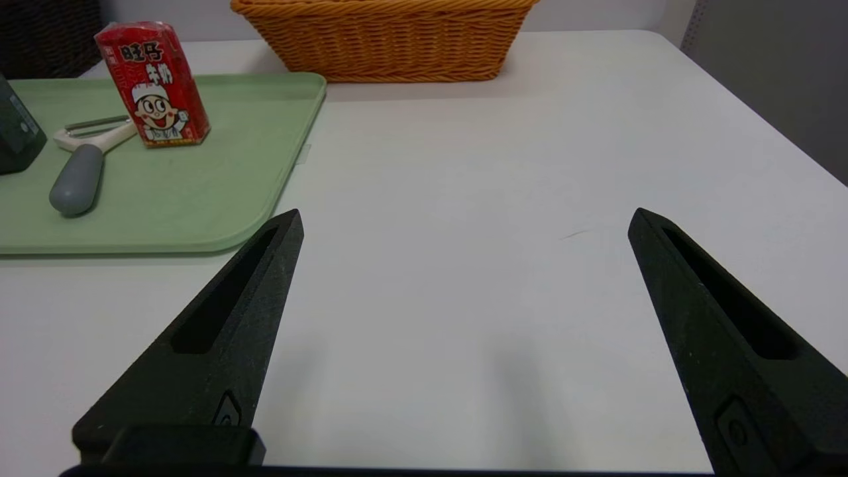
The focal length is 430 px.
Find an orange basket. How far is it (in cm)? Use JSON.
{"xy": [352, 40], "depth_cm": 41.7}
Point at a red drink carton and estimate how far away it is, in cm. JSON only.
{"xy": [142, 53], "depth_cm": 32.2}
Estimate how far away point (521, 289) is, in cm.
24.1
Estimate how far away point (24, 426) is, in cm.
19.2
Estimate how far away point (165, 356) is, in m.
0.071
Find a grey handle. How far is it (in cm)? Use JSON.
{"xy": [77, 181], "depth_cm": 30.1}
